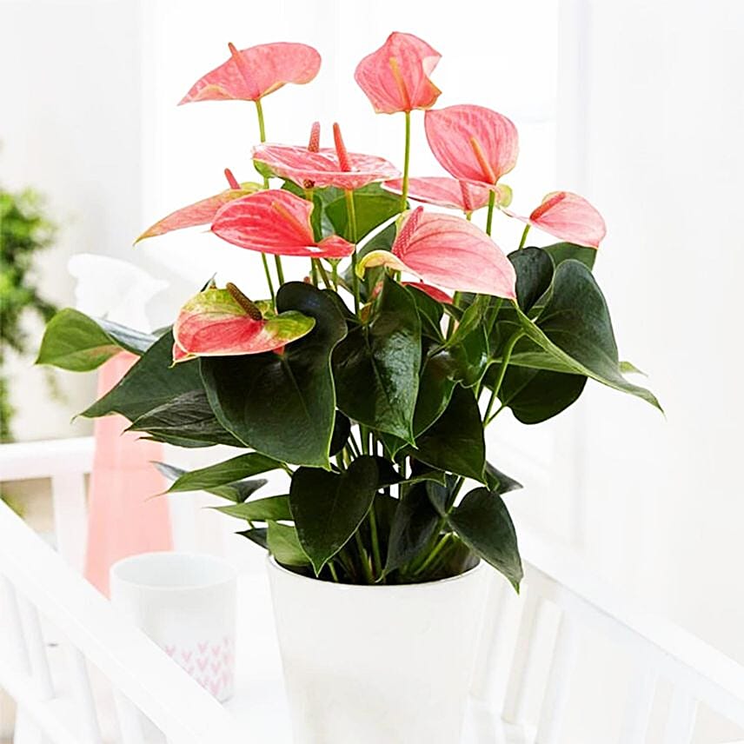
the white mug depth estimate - 1.58 metres.
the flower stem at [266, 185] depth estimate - 1.31 metres.
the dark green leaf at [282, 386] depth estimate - 1.18 metres.
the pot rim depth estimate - 1.30 metres.
